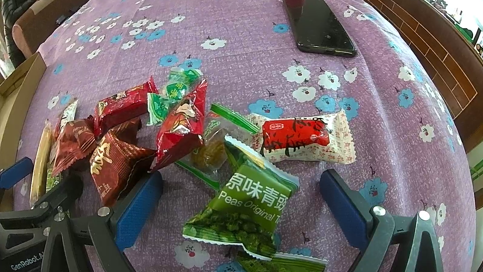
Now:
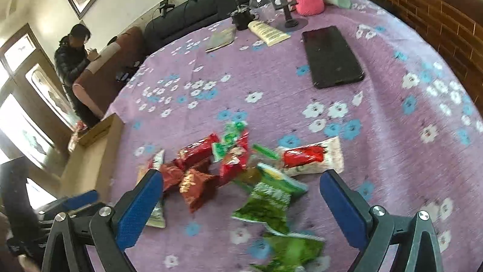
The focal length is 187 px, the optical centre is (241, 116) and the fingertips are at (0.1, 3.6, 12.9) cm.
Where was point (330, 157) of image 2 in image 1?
[334, 139]
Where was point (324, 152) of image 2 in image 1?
[329, 132]
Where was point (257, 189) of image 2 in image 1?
[231, 187]
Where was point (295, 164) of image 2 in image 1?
[285, 144]
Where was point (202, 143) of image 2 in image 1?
[131, 94]
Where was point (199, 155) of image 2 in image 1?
[125, 112]
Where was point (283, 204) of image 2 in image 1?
[278, 213]
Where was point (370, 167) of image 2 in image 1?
[380, 159]
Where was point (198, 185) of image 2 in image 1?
[117, 165]
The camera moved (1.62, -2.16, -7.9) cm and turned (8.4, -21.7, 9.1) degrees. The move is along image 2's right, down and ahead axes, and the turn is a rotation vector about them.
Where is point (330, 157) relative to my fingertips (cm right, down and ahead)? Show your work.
Match in image 1: (334, 139)
Lens distortion: noticeable, but triangulation still works here
Without the rotation = (334, 139) rotated by (-8.4, 21.7, -9.1) degrees = (461, 153)
Disparity in x = 461 - 330 = 131 px
Pixels from centre = 461 - 241 = 220 px
Depth = (focal length × move right - pixels from centre × move ahead) / disparity = (187 × 1.62 - 220 × (-7.9)) / 131 = (302.94 - (-1738)) / 131 = 2040.94 / 131 = 15.6 cm
Right of the camera ≈ 8.1 cm
Down from the camera ≈ 3.8 cm
Offset = (right, down, depth) - fingertips = (8.1, 3.8, 15.6) - (0.1, 3.6, 12.9) = (8.0, 0.2, 2.7) cm
Between the fingers? no
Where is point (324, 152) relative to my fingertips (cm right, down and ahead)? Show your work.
Match in image 1: (329, 132)
Lens distortion: small
Without the rotation = (329, 132) rotated by (-8.4, 21.7, -9.1) degrees = (449, 144)
Disparity in x = 449 - 324 = 125 px
Pixels from centre = 449 - 241 = 208 px
Depth = (focal length × move right - pixels from centre × move ahead) / disparity = (187 × 1.62 - 208 × (-7.9)) / 125 = (302.94 - (-1643.2)) / 125 = 1946.14 / 125 = 15.6 cm
Right of the camera ≈ 7.4 cm
Down from the camera ≈ 3.3 cm
Offset = (right, down, depth) - fingertips = (7.4, 3.3, 15.6) - (0.1, 3.6, 12.9) = (7.3, -0.3, 2.7) cm
Between the fingers? no
